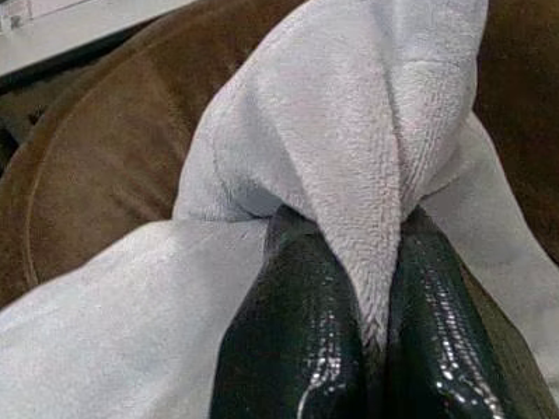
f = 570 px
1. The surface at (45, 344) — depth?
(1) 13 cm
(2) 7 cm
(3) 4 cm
1
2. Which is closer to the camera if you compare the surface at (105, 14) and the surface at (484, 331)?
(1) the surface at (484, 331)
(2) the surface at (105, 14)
1
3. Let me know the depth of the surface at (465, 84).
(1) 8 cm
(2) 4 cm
1
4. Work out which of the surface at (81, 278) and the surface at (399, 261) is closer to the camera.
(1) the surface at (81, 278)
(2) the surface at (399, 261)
2
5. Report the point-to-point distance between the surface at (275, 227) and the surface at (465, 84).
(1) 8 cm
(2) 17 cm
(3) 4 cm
3
